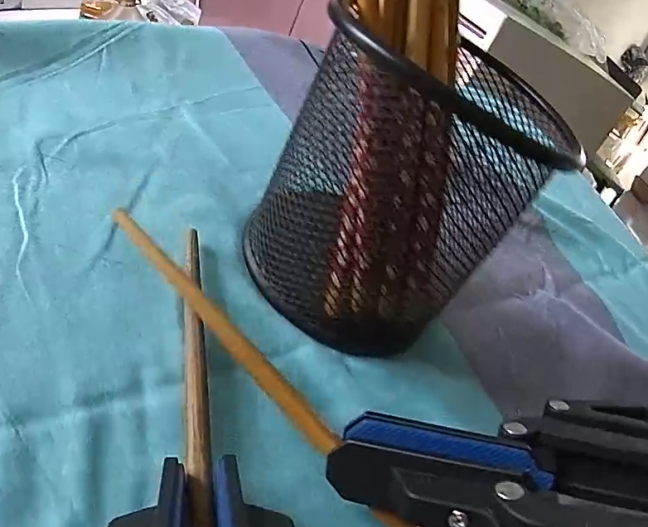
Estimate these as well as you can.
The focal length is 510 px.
Q1. Quick one: depth of the spot at (x=307, y=12) in millimeters?
A1. 909 mm

Q2. Find the difference in distance from the camera, the spot at (x=593, y=259) versus the spot at (x=16, y=73). (in millimeters)
A2. 142 mm

Q3. Depth-wise, which is further back, the spot at (x=193, y=13) or the spot at (x=461, y=211)?
A3. the spot at (x=193, y=13)

Q4. Which one's nearer, the spot at (x=320, y=477) or the spot at (x=287, y=161)?
A4. the spot at (x=320, y=477)

